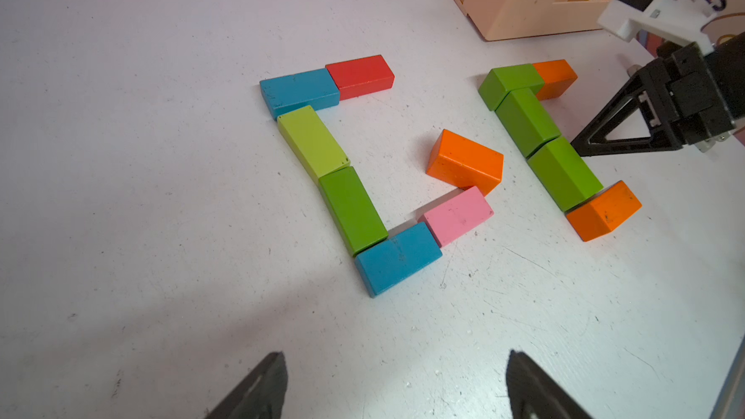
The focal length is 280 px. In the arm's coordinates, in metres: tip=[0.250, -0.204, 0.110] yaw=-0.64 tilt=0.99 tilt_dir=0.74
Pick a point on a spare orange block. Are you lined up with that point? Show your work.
Spare orange block: pixel (465, 163)
Spot straight below the gripper: (352, 369)
Offset right in the picture ≈ 0.081 m
Offset up in the picture ≈ 0.143 m
Picture right, in the arm's axes = (cos(yaw), sin(yaw)) = (cos(-0.64), sin(-0.64)) = (0.802, -0.597)
Picture up, in the arm's axes = (-sin(yaw), cos(yaw)) = (0.597, 0.802)
Move = offset right · picture right + offset up · picture up = 0.081 · (0.802, -0.597) + 0.143 · (0.597, 0.802) = (0.150, 0.066) m
New position = tip + move = (0.250, -0.204) + (0.150, 0.066) = (0.400, -0.138) m
Length of the move = √(0.150² + 0.066²) = 0.164 m
Lined up (within 0.02 m)? 0.164 ≥ 0.02, so no
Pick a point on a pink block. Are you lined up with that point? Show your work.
Pink block: pixel (459, 215)
Spot straight below the gripper: (352, 369)
Offset right in the picture ≈ 0.078 m
Offset up in the picture ≈ 0.104 m
Picture right, in the arm's axes = (cos(yaw), sin(yaw)) = (cos(-0.64), sin(-0.64)) = (0.802, -0.597)
Picture up, in the arm's axes = (-sin(yaw), cos(yaw)) = (0.597, 0.802)
Move = offset right · picture right + offset up · picture up = 0.078 · (0.802, -0.597) + 0.104 · (0.597, 0.802) = (0.125, 0.037) m
New position = tip + move = (0.250, -0.204) + (0.125, 0.037) = (0.375, -0.167) m
Length of the move = √(0.125² + 0.037²) = 0.130 m
Lined up (within 0.02 m)? 0.130 ≥ 0.02, so no
